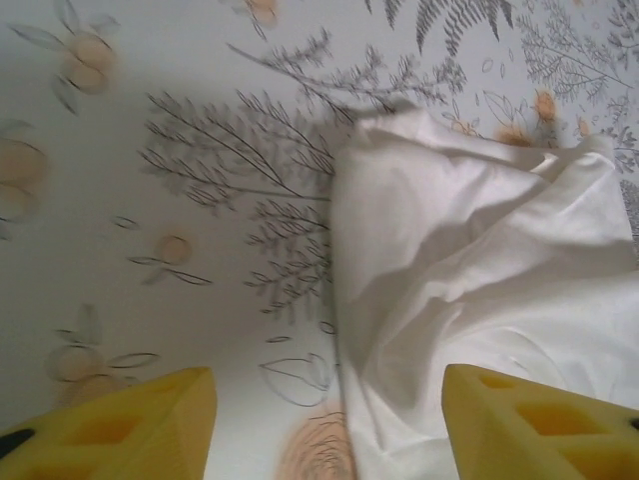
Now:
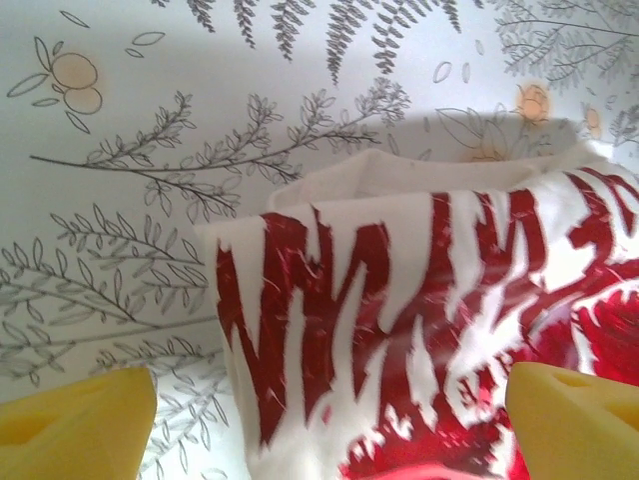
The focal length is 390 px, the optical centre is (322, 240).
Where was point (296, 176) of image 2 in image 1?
[394, 111]
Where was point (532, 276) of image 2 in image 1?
moved
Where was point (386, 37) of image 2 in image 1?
[453, 31]
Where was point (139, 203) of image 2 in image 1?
[293, 99]
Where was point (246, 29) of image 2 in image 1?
[367, 0]
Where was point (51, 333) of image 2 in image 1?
[228, 179]
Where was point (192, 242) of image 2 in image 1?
[326, 139]
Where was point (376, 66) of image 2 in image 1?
[446, 49]
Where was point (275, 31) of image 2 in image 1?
[384, 5]
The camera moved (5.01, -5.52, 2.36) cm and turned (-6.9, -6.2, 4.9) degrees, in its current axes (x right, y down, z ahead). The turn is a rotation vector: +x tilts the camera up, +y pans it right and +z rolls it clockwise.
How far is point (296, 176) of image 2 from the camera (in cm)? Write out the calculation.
Same point in image 1: (394, 111)
Lens distortion: small
Without the rotation = (394, 111) rotated by (6.9, 6.2, -4.9) degrees = (429, 44)
Shift in x = 429 - 296 = 133 px
Pixels from centre = 429 - 322 = 107 px
Depth = (focal length * move right - pixels from centre * move ahead) / shift = (390 * 5.01 - 107 * 2.36) / 133 = (1953.9 - 252.52) / 133 = 1701.38 / 133 = 12.8 cm
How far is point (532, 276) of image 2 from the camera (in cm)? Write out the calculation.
Same point in image 1: it moved, so can't triangulate
Estimated depth ~ 11.1 cm
